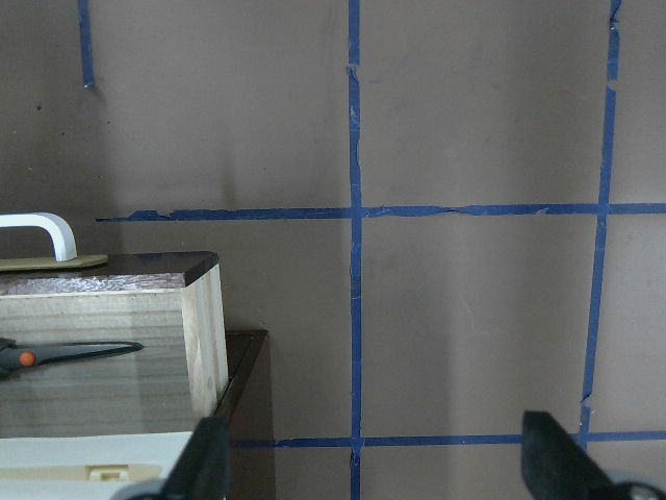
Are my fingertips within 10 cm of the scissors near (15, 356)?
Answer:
nope
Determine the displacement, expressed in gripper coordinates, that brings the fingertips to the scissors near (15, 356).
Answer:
left by 22.6 cm, then down by 3.1 cm, then forward by 15.8 cm
